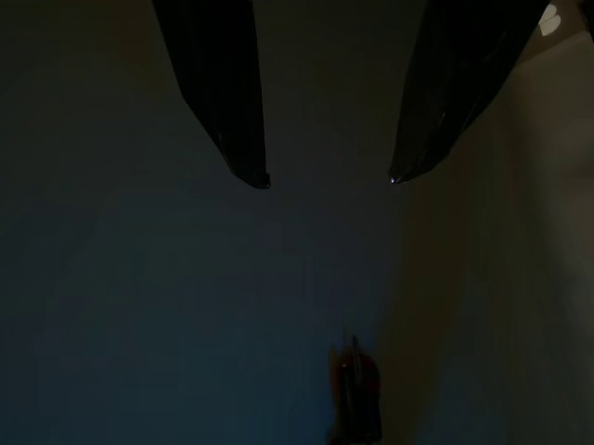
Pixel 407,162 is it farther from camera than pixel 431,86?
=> yes
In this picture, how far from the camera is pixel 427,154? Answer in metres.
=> 0.093
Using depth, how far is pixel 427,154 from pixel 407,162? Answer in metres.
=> 0.008
